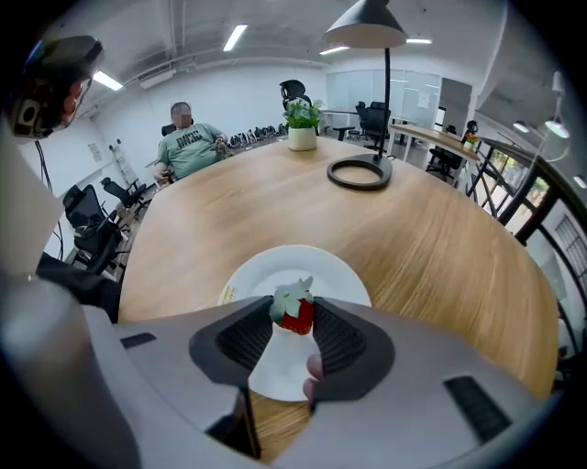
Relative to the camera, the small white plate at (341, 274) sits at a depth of 0.138 m.
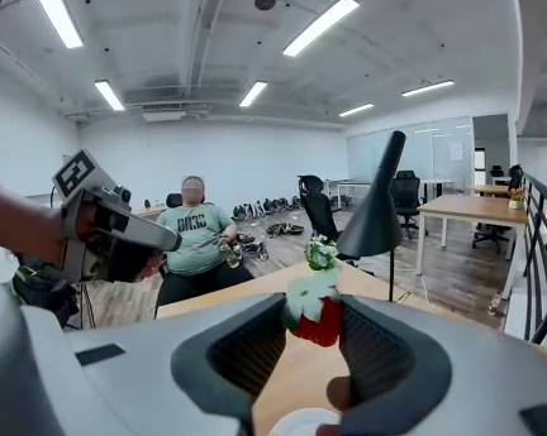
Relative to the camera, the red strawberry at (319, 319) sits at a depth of 0.093 m.
